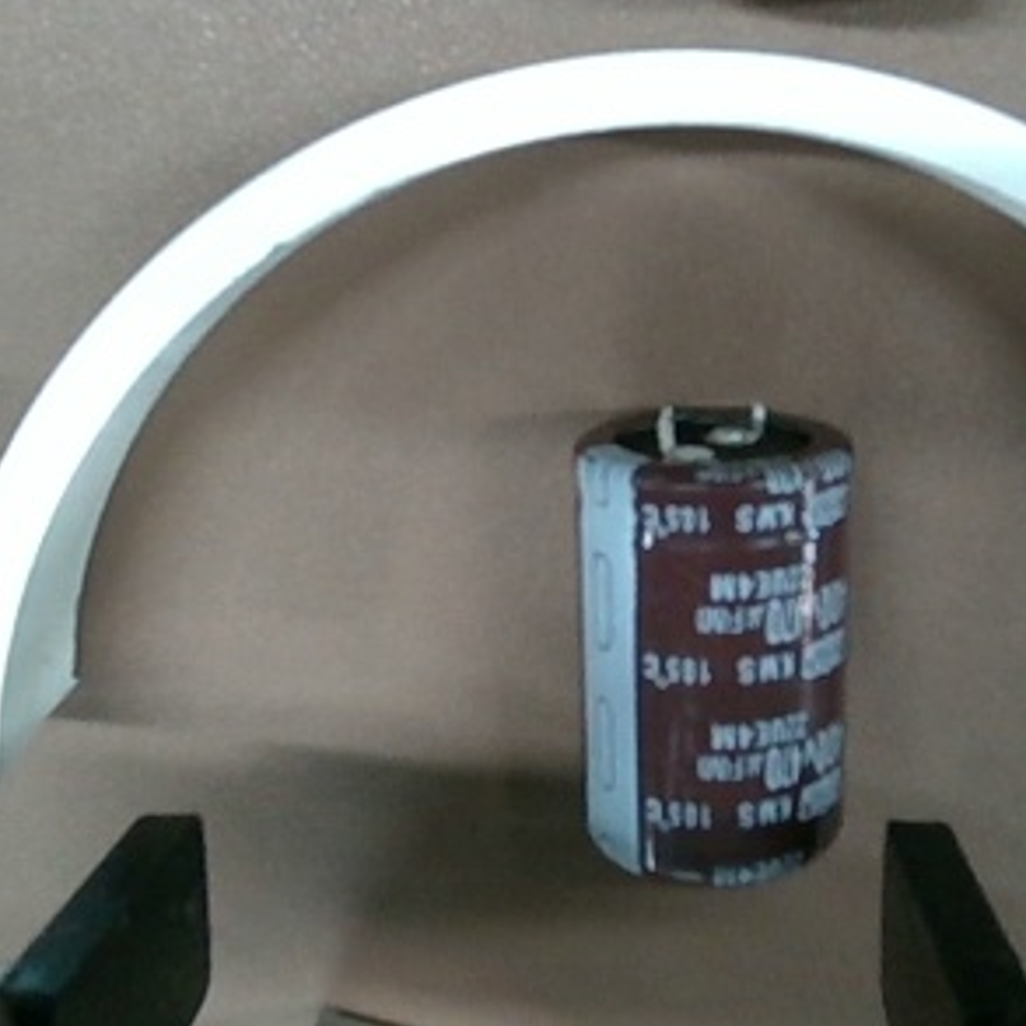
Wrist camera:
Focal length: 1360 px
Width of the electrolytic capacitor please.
around 0.028 meters
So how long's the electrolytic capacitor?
around 0.052 meters
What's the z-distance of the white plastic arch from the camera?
around 0.131 meters
